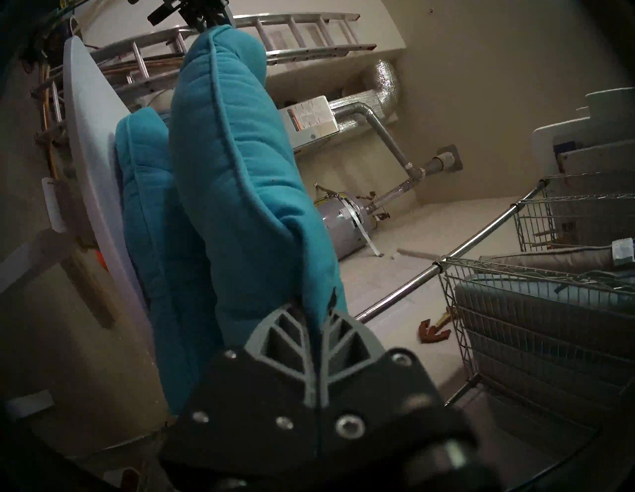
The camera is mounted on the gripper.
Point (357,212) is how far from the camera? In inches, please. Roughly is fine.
Approximately 93 inches
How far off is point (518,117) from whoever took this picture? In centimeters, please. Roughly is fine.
Approximately 167 centimeters
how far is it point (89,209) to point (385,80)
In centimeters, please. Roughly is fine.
Approximately 293 centimeters
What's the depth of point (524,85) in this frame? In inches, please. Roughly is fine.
Approximately 59 inches
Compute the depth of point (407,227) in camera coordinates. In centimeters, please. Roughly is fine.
Approximately 260 centimeters
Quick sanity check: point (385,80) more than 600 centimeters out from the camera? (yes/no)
No
